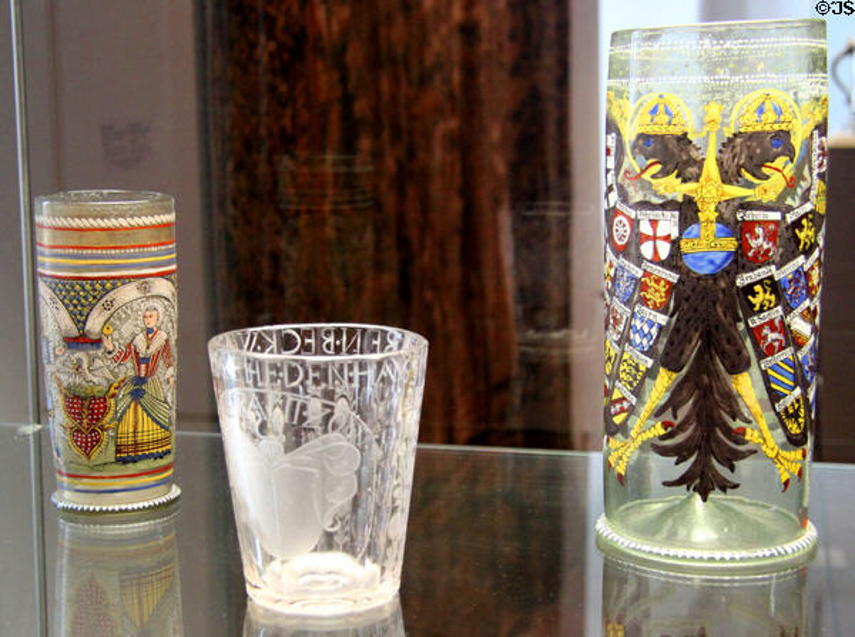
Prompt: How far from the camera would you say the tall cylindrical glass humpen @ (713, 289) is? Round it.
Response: Looks like 106 cm.

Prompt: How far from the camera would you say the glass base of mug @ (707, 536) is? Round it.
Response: Looks like 109 cm.

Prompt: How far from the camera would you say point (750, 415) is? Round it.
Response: Looks like 108 cm.

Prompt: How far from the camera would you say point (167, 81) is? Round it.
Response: Looks like 145 cm.

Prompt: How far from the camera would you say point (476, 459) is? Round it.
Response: Looks like 129 cm.

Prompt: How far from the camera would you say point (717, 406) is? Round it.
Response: Looks like 108 cm.

